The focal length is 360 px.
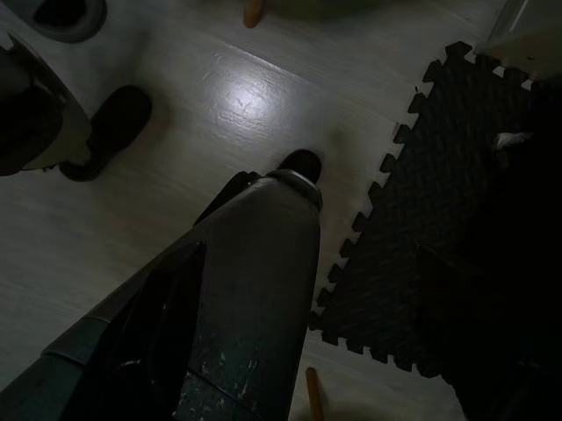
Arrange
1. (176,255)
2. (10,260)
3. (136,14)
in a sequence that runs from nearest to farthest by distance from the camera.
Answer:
1. (176,255)
2. (136,14)
3. (10,260)

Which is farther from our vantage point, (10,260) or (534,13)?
(10,260)

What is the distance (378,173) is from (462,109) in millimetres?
165

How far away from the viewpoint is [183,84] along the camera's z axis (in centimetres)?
56.3

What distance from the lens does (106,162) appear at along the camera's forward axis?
1.879 feet

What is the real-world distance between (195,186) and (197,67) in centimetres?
19.0

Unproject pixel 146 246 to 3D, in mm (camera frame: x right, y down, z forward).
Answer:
(-233, 68, 613)

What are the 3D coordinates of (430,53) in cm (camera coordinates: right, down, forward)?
(23.6, -24.3, 55.8)

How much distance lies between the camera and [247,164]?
1.935 feet

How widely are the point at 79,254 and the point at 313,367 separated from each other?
465 mm

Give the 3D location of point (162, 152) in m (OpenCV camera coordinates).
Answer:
(-0.194, -0.090, 0.582)

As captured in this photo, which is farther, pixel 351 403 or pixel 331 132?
pixel 351 403

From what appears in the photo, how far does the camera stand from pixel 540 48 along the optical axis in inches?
19.25

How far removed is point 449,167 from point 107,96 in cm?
56.2

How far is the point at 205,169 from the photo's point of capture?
58.9 cm

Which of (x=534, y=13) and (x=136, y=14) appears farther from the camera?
(x=136, y=14)

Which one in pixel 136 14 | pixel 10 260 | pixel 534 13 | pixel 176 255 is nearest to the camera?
pixel 176 255

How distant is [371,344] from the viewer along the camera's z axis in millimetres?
650

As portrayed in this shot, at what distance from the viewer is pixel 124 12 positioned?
532 mm

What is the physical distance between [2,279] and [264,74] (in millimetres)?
577

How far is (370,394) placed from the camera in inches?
26.57

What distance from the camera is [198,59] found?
1.829 ft

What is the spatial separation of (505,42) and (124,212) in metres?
0.644
